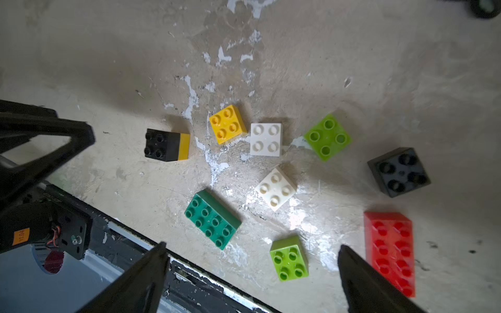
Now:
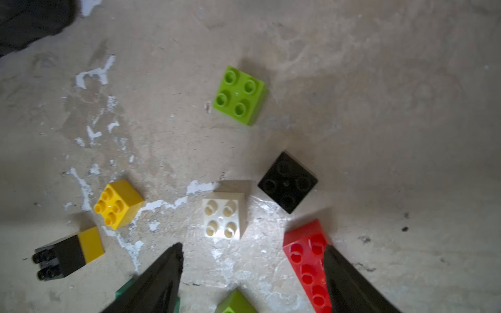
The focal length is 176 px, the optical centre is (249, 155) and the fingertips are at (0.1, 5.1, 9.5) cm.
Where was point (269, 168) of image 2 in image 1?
[382, 155]
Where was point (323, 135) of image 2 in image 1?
[442, 151]
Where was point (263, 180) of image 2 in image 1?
[387, 162]
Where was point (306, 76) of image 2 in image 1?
[454, 97]
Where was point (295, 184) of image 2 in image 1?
[414, 176]
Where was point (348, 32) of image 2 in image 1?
out of view
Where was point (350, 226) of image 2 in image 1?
[425, 230]
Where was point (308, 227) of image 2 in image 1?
[393, 215]
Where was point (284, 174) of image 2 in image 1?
[408, 165]
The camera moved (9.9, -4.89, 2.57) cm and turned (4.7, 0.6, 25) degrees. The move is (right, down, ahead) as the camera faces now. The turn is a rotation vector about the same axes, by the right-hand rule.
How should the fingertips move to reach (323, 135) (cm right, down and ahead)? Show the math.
Match in image 1: (442, 151)
Lens distortion: small
Corrected for the turn = (442, 151) rotated by (-4.7, -0.6, -25) degrees = (419, 86)
Disparity in x = 419 - 323 = 96 px
Pixels from centre = 419 - 249 = 170 px
Depth = (focal length · move right - pixels from centre · move ahead) / disparity = (176 · 9.9 - 170 · 2.57) / 96 = (1742.4 - 436.9) / 96 = 1305.5 / 96 = 13.6 cm
Right of the camera = (x - centre x) · depth / focal length = (323 - 249) · 13.6 / 176 = 5.7 cm
Down from the camera = (y - centre y) · depth / focal length = (135 - 155) · 13.6 / 176 = -1.5 cm
From the fingertips = (right, down, depth) - fingertips = (5.7, -1.5, 13.6) - (0.1, 5.1, 9.5) = (5.6, -6.6, 4.1) cm
If I closed now, would that point be between the fingertips? no
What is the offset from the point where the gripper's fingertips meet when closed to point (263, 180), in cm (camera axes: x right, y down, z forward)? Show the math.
Match in image 1: (387, 162)
Lens distortion: small
Corrected for the turn = (387, 162) rotated by (-4.7, -0.6, -25) degrees = (376, 118)
Disparity in x = 376 - 263 = 113 px
Pixels from centre = 376 - 249 = 127 px
Depth = (focal length · move right - pixels from centre · move ahead) / disparity = (176 · 9.9 - 127 · 2.57) / 113 = (1742.4 - 326.39) / 113 = 1416.01 / 113 = 12.5 cm
Right of the camera ≈ 1.1 cm
Down from the camera ≈ 1.6 cm
From the fingertips = (right, down, depth) - fingertips = (1.1, 1.6, 12.5) - (0.1, 5.1, 9.5) = (1.0, -3.5, 3.0) cm
If I closed now, would that point be between the fingertips? no
